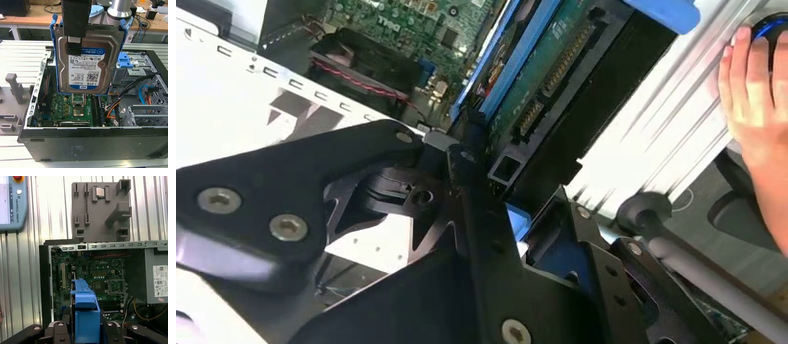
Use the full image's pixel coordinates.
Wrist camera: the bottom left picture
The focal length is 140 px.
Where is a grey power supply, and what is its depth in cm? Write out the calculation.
Location: (160, 278)
Edges: (149, 248), (152, 303)
Apparent size = sqrt((152 - 149)^2 + (303 - 248)^2) = 55 px
Actual size ≈ 13.8 cm
Distance = focal length * actual size / apparent size = 140 * 13.8 / 55 = 35.1 cm
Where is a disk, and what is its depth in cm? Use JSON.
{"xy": [85, 313], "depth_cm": 12.0}
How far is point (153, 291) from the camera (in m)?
0.342
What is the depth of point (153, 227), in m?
0.510
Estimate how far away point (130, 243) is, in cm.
32.8
